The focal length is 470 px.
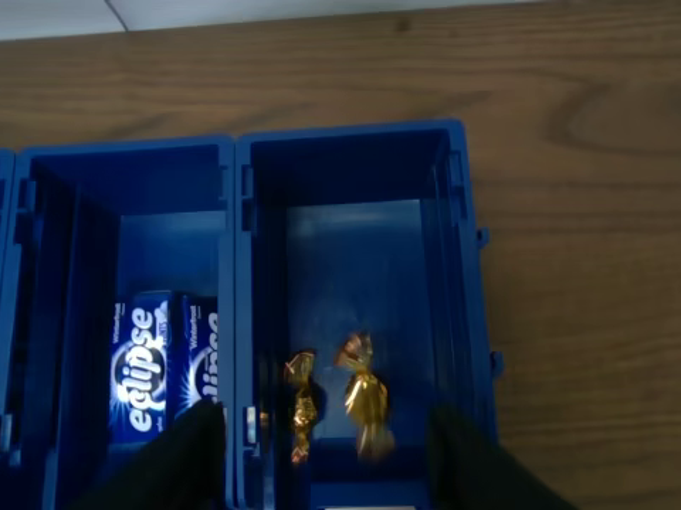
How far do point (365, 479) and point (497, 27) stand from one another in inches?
11.30

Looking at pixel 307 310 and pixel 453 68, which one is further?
pixel 453 68

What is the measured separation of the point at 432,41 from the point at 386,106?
5.6 cm

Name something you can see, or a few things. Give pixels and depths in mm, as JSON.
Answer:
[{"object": "blue tray", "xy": [234, 149], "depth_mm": 203}, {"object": "blue gum packs", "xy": [142, 370], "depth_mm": 232}]

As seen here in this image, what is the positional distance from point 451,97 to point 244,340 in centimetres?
20.7

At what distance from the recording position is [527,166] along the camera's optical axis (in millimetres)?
285

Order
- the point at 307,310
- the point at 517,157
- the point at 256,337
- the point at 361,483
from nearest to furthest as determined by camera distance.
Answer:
1. the point at 256,337
2. the point at 361,483
3. the point at 307,310
4. the point at 517,157

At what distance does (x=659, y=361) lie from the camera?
0.257 meters

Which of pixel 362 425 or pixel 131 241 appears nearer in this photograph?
pixel 362 425

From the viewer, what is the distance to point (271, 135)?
204 millimetres

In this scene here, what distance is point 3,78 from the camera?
30.6cm

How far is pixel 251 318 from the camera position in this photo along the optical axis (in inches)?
7.30

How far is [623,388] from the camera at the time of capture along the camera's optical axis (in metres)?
0.254

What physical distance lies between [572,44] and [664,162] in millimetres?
95

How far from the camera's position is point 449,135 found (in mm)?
201

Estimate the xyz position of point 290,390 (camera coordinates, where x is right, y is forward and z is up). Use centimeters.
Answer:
(-2.7, 24.3, -7.1)

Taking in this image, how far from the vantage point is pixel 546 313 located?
264mm

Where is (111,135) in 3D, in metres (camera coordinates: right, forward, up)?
(-0.147, 0.295, 0.077)
